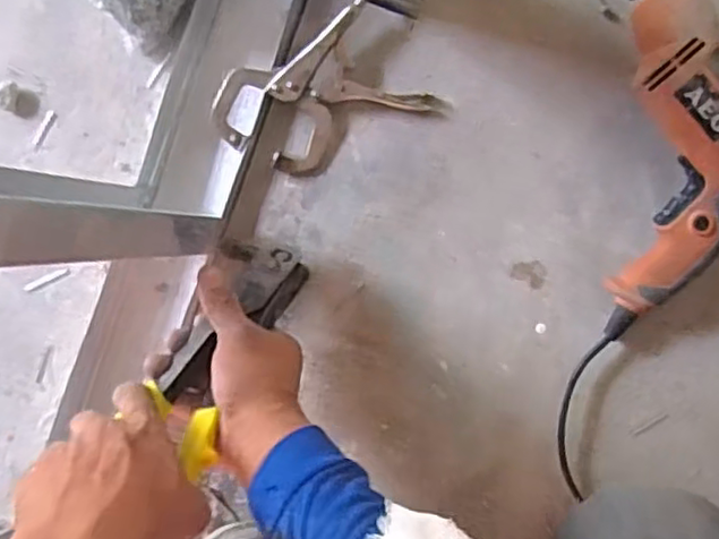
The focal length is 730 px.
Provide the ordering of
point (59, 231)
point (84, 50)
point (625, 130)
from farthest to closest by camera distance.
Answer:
point (84, 50) > point (625, 130) > point (59, 231)

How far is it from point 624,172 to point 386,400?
27.3cm

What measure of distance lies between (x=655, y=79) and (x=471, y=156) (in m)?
0.153

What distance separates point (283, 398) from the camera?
0.507m

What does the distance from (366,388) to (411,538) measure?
9.25 inches

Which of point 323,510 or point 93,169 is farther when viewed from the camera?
point 93,169

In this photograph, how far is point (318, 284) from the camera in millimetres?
616

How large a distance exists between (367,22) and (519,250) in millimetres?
220

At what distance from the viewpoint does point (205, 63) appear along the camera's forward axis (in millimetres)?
634

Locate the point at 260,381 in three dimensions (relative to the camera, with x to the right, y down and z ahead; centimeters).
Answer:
(-6.5, 7.5, 49.8)

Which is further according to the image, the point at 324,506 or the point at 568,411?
the point at 568,411

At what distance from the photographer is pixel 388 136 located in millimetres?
600

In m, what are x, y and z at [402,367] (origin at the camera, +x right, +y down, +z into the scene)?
(0.037, 0.082, 0.607)

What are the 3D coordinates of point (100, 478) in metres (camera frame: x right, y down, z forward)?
(-0.142, 0.117, 0.423)

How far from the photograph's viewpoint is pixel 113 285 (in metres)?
0.635

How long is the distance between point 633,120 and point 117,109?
0.422m

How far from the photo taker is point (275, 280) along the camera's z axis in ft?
1.845

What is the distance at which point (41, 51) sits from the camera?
63.8cm

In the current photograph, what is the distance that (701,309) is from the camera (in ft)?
1.838

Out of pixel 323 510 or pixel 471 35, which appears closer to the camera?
pixel 323 510

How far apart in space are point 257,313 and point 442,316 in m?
0.152

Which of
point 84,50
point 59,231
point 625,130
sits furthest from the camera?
point 84,50

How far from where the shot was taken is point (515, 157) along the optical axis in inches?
22.95
